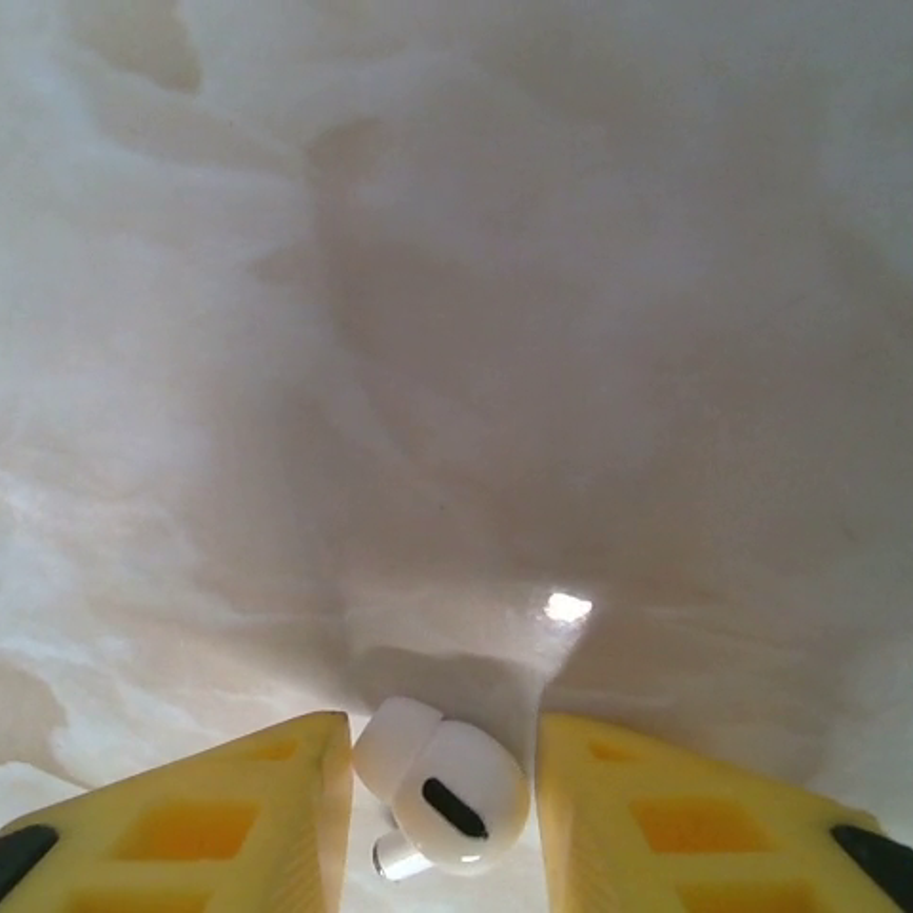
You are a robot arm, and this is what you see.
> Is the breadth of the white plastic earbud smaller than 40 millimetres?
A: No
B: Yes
B
